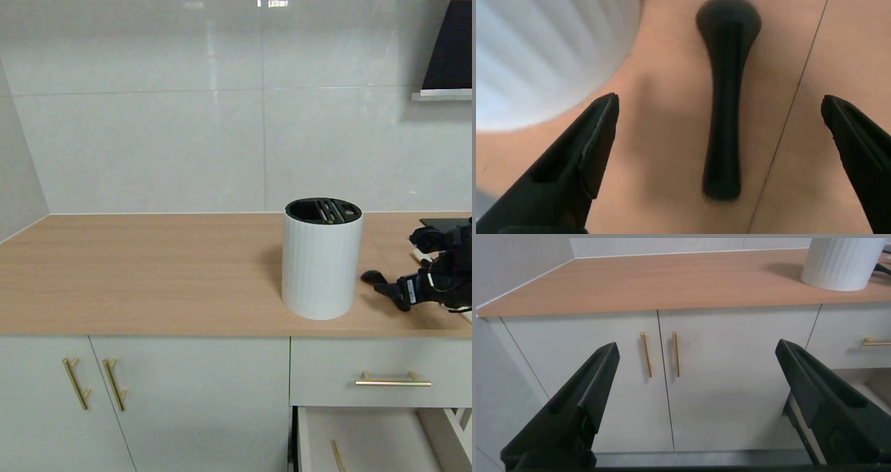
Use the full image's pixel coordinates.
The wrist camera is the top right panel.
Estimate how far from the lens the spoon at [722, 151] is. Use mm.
160

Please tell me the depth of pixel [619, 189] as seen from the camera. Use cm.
17.0

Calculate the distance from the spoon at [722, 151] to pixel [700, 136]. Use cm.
2.3

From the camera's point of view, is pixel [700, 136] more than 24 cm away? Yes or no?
No

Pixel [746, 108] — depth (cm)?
18.5

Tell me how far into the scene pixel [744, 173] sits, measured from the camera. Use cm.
16.8

